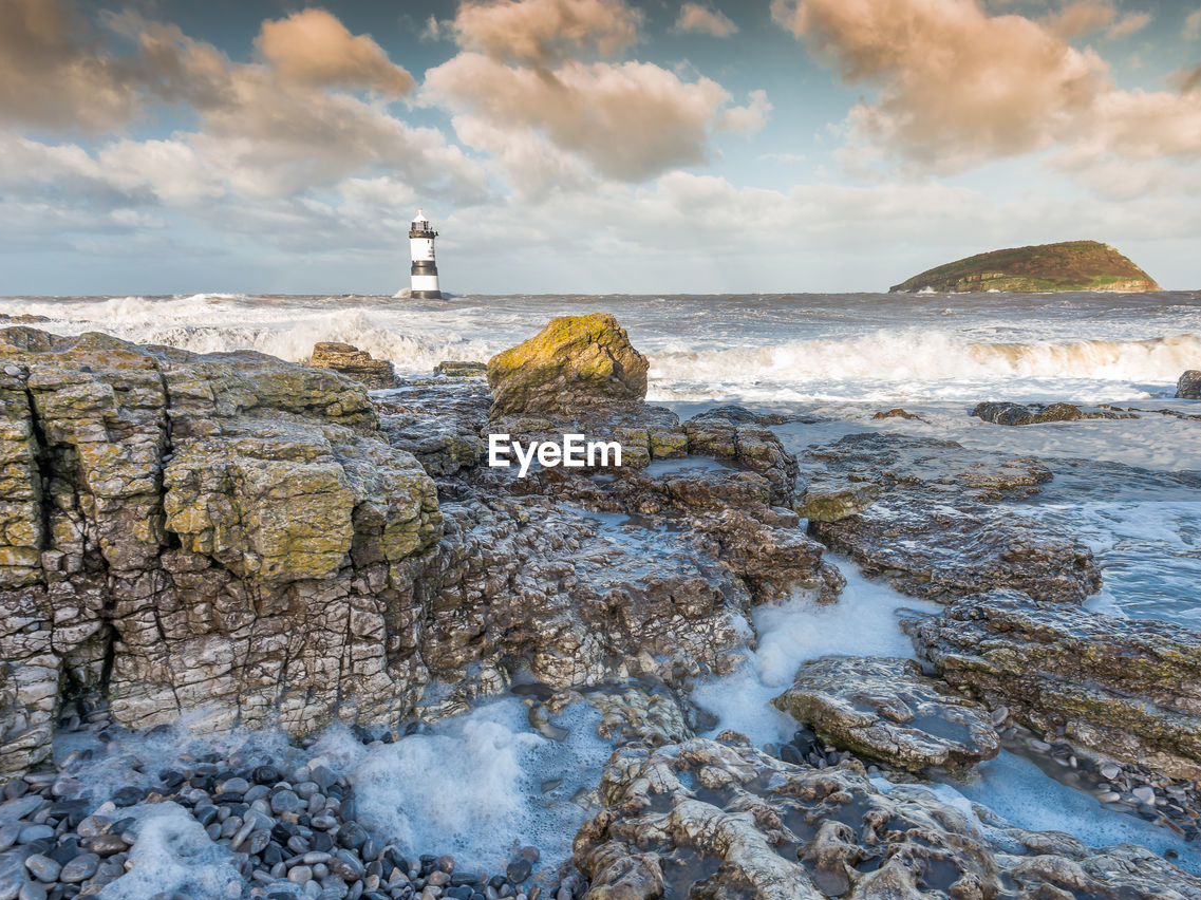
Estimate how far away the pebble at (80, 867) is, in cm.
369.1
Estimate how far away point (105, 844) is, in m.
3.914
